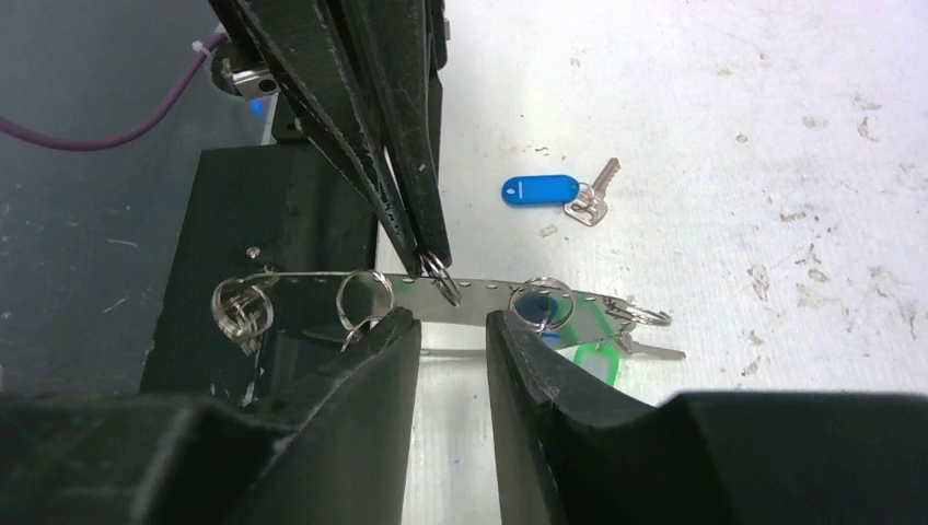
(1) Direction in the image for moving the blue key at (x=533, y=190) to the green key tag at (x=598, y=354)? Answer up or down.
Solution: Down
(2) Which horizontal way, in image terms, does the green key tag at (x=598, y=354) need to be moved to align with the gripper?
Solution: Left
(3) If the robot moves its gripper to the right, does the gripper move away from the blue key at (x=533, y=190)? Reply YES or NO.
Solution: NO
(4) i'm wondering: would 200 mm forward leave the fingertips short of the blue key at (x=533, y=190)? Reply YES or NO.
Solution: NO
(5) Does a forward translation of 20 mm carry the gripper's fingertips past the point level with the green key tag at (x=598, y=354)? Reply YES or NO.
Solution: NO
